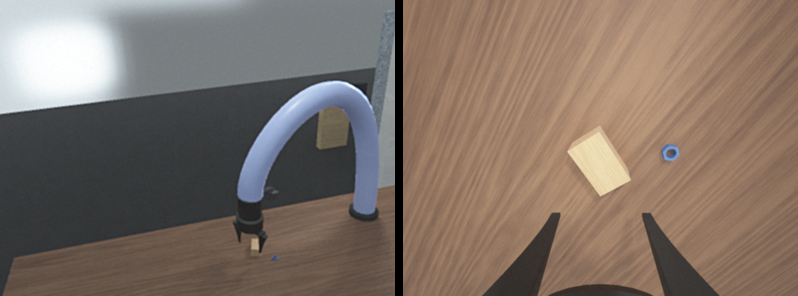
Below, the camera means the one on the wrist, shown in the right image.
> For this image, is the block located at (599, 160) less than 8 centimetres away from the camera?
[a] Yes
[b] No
b
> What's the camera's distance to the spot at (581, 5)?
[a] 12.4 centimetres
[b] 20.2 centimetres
a
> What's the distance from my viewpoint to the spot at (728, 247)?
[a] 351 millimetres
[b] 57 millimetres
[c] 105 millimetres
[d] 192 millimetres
d
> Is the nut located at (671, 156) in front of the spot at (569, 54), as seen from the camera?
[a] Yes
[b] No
b
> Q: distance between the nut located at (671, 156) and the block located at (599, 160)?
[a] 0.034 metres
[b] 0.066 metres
b
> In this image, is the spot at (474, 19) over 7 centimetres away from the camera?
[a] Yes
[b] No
a
